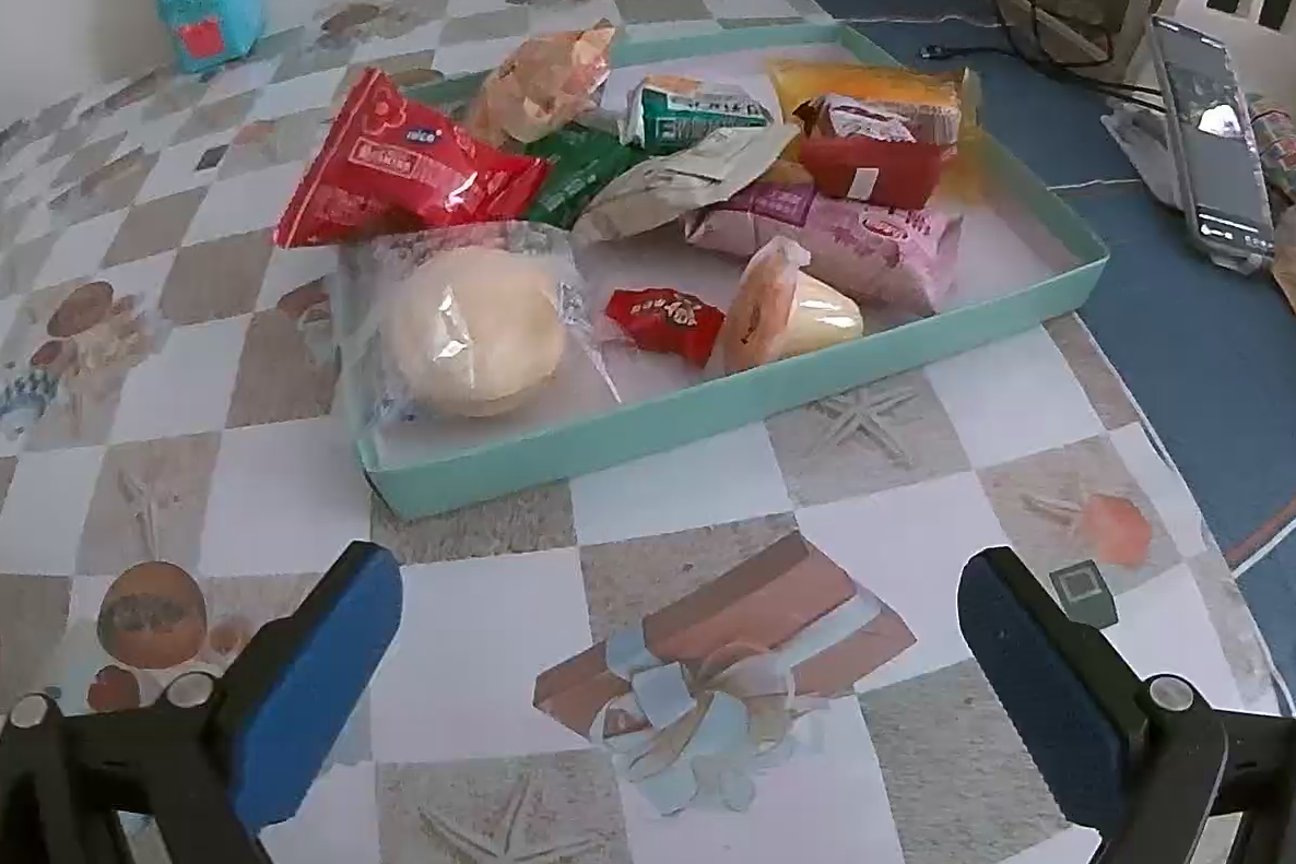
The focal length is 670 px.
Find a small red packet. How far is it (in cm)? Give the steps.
Pixel: (664, 322)
Edges: (608, 303), (716, 337)
Size in the image = √((716 − 608)² + (337 − 303)²) = 113 px
Physical size ≈ 4.1 cm
Depth = focal length × physical size / size in the image = 670 × 4.1 / 113 = 24.3 cm
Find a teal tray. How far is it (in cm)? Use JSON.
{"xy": [452, 480], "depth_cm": 18.5}
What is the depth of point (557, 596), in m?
0.18
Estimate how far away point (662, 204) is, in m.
0.23
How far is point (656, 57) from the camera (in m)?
0.36
